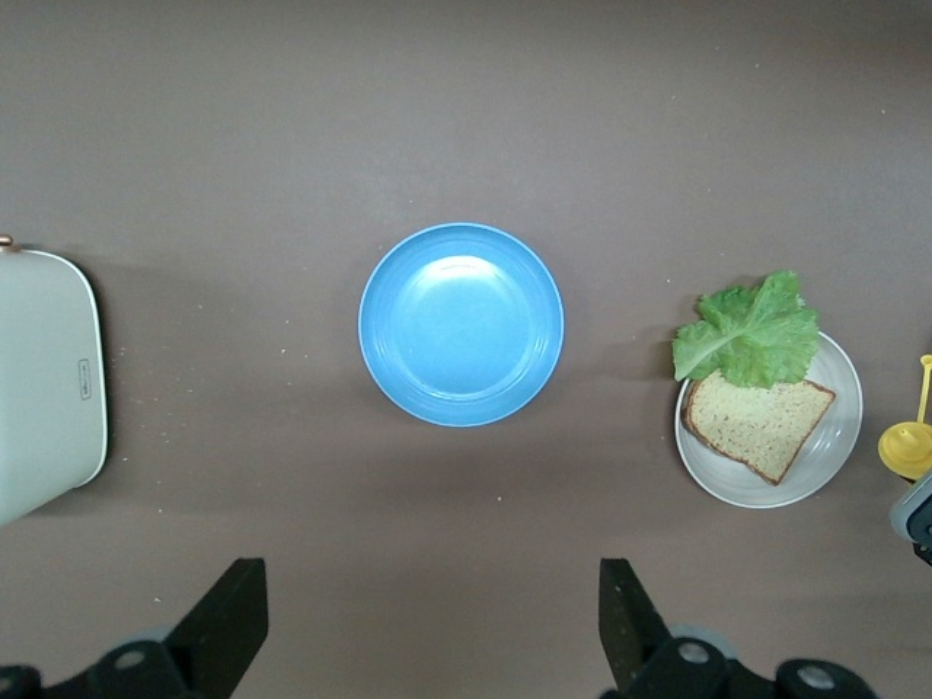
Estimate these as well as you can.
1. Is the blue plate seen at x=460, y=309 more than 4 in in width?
Yes
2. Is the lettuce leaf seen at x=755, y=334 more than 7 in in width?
No
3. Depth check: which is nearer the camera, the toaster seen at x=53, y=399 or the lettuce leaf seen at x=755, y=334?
The toaster
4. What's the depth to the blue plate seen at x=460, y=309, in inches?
22.1 in
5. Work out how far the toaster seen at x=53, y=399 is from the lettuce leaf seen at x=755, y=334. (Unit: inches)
25.2 in
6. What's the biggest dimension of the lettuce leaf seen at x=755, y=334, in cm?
14.2 cm
